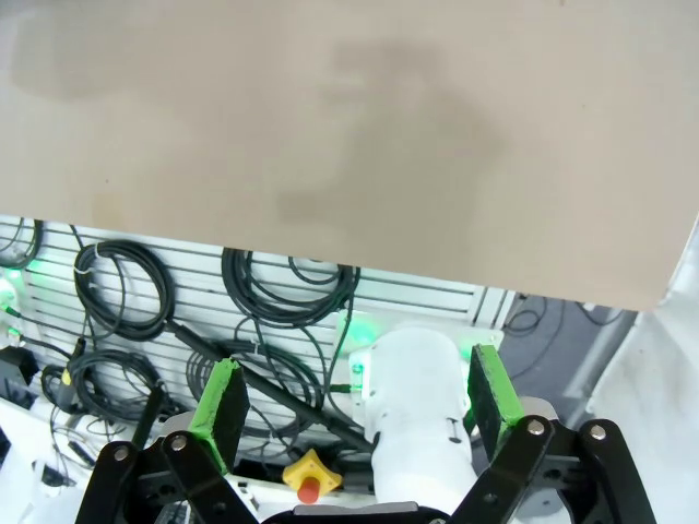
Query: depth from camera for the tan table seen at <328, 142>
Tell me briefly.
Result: Approximately 29.8 cm.
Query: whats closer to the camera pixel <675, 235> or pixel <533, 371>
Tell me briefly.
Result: Pixel <675, 235> is closest.
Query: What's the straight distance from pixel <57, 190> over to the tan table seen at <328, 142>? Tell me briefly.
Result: Looks like 28.9 cm.
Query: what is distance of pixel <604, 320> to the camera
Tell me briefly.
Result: Approximately 140.1 cm.
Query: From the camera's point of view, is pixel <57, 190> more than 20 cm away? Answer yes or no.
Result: Yes
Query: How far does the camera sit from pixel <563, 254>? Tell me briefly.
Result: 33.2 cm from the camera.
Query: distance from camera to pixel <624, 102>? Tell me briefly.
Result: About 25.9 cm.
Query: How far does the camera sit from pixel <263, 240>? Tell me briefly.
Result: 34.3 cm.
